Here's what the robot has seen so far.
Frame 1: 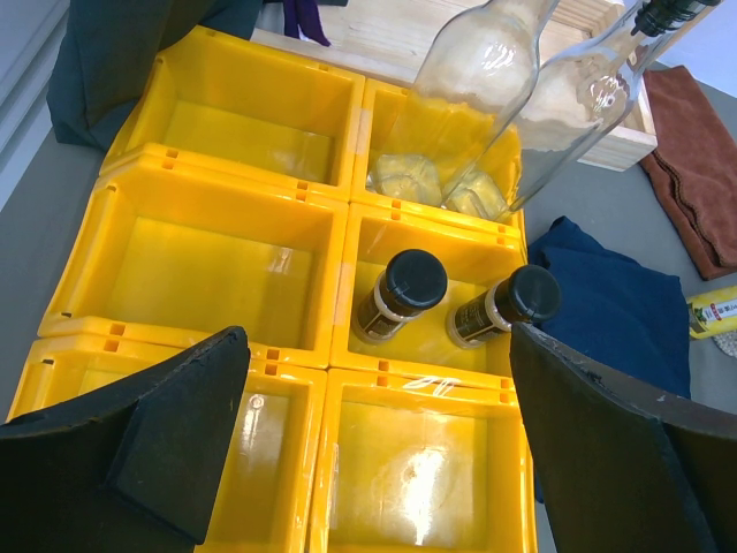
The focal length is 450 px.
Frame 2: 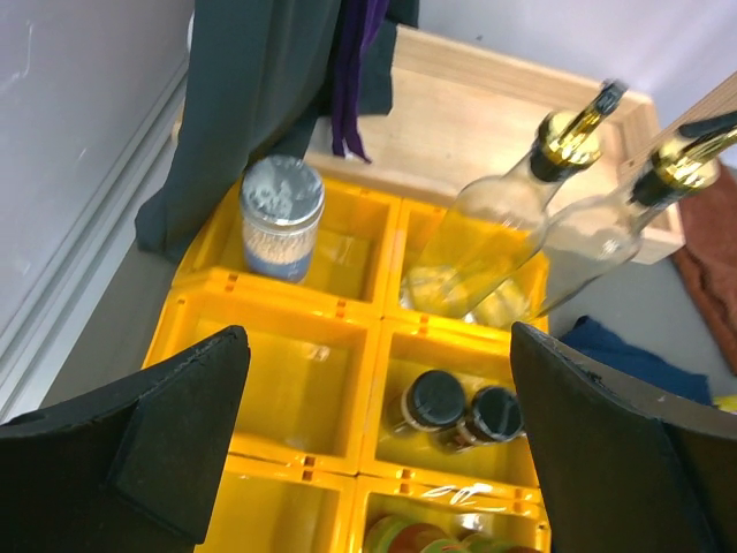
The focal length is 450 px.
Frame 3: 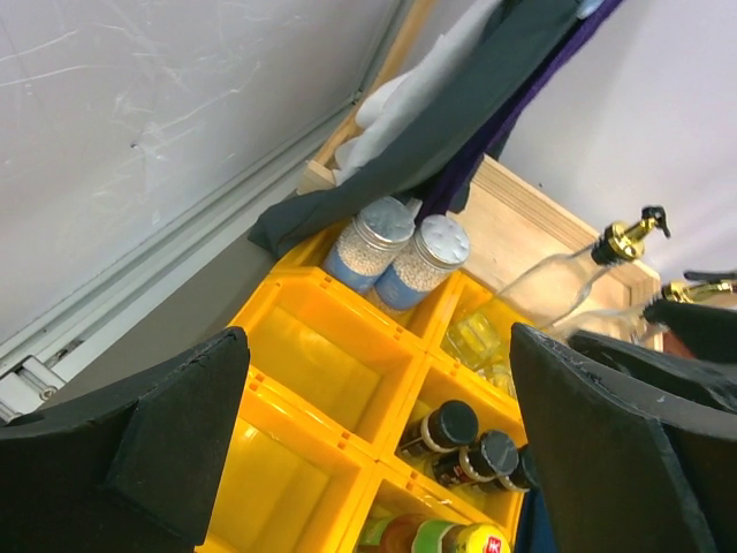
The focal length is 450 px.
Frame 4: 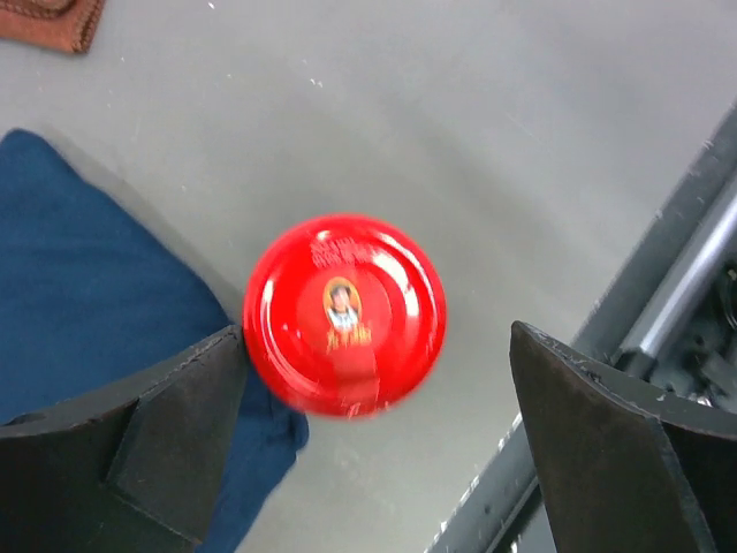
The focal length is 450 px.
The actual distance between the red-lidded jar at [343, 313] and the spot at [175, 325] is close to 125 mm.
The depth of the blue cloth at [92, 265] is 236 mm.
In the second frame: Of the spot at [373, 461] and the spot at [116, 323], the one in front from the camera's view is the spot at [373, 461].
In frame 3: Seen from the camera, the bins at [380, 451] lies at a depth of 388 mm.
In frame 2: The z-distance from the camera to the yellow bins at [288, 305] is 354 mm.
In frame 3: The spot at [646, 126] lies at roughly 627 mm from the camera.
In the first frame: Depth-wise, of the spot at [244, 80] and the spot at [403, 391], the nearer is the spot at [403, 391].
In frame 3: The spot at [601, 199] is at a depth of 726 mm.
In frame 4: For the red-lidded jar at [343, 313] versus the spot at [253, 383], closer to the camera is the red-lidded jar at [343, 313].
